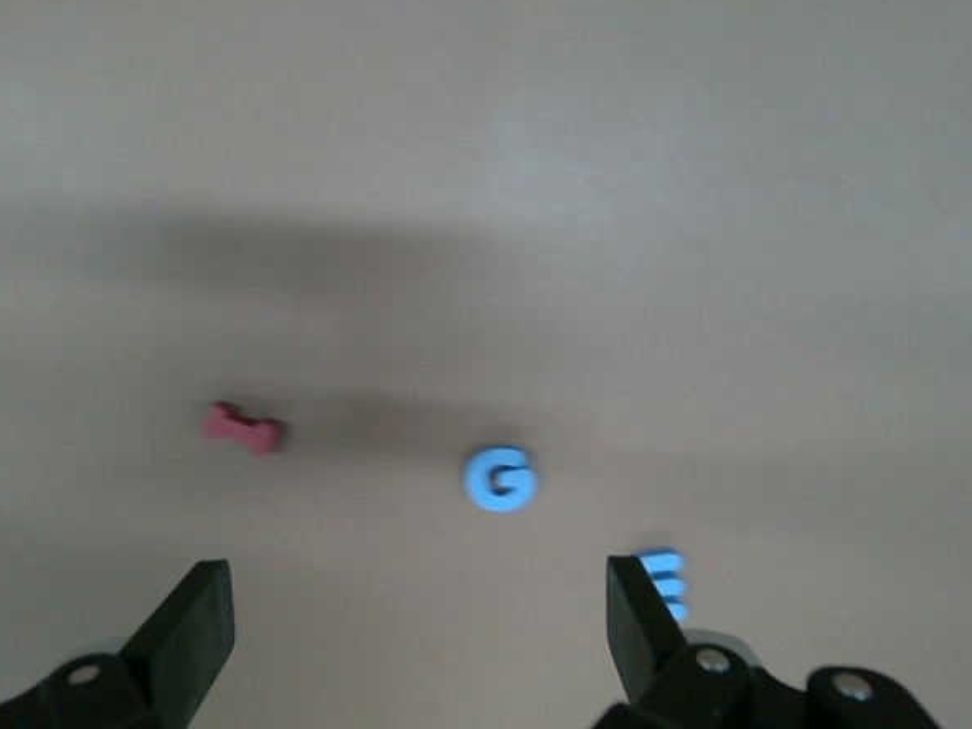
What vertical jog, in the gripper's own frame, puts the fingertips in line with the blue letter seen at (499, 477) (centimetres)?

down: 2.3 cm

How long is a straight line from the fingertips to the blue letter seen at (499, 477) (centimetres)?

~14.0 cm

